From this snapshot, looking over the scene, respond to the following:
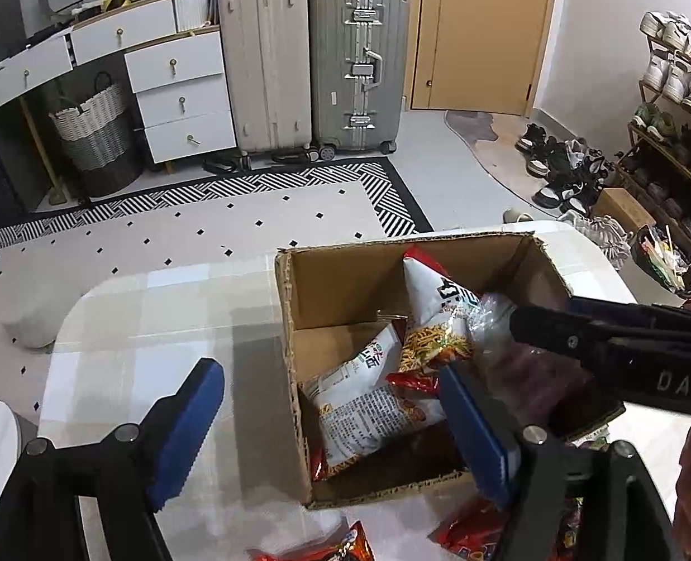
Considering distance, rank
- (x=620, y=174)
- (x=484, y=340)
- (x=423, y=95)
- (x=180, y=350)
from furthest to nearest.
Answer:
(x=423, y=95) → (x=620, y=174) → (x=180, y=350) → (x=484, y=340)

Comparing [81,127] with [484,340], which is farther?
[81,127]

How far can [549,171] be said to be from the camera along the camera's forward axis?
1780 millimetres

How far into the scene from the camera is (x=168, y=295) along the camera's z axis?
0.419 m

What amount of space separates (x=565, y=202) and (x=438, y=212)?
33.25 inches

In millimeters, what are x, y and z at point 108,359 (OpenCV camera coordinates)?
(-295, 101, 348)

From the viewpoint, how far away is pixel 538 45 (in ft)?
6.639

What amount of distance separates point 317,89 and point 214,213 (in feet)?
2.290

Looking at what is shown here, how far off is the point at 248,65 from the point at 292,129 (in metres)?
0.369

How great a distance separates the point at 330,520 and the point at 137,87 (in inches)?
66.13

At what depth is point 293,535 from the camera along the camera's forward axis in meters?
0.246

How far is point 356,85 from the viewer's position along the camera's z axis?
1329 mm

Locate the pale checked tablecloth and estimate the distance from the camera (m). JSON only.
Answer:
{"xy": [162, 313], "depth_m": 0.400}

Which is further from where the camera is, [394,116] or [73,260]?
[394,116]

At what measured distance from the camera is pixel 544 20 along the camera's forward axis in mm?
1836

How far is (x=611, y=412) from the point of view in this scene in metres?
0.188

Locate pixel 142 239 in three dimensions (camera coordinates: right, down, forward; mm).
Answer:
(-846, -170, 1247)

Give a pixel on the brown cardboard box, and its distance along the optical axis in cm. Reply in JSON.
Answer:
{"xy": [357, 279], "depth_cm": 31.3}

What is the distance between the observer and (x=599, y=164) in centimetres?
171.9
